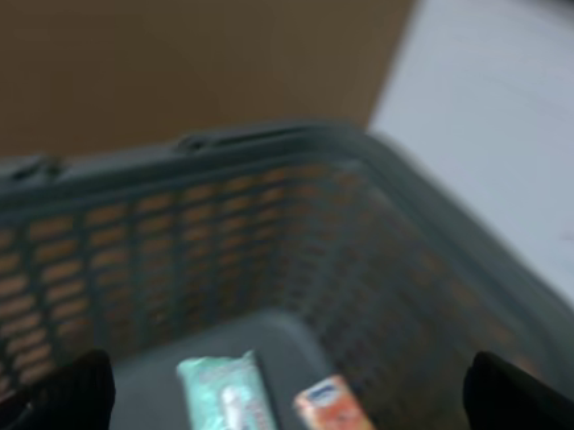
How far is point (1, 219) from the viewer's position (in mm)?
265

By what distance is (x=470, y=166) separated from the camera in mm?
617

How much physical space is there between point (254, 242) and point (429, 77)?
1.307 feet

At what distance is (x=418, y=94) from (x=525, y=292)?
0.445 meters

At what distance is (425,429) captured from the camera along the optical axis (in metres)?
0.371

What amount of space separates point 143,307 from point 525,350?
312 mm

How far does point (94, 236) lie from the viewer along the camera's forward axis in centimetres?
31.2

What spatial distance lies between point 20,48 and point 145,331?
278 mm

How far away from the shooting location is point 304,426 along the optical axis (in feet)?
1.390

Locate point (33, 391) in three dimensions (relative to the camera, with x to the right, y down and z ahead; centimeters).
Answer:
(-4.5, 3.1, 7.4)

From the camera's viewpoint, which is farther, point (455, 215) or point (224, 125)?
point (224, 125)

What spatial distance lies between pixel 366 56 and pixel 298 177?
318 millimetres

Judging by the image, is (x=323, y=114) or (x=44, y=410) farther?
(x=323, y=114)

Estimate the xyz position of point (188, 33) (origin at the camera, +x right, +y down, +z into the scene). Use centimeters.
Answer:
(-10.3, -18.8, 44.6)

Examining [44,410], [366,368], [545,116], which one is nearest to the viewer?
[44,410]

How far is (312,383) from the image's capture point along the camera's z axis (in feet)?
1.511

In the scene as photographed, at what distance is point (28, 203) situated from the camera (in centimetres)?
26.8

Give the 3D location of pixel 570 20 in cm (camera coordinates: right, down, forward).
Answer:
(32.7, -22.4, 49.4)

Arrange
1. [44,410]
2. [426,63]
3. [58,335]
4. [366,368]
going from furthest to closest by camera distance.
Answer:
[426,63] > [366,368] > [58,335] > [44,410]

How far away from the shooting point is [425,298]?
13.69 inches

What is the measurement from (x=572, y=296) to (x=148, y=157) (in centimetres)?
53.8

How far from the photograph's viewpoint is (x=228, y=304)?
0.466m

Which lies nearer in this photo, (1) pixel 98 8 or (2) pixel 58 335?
(2) pixel 58 335
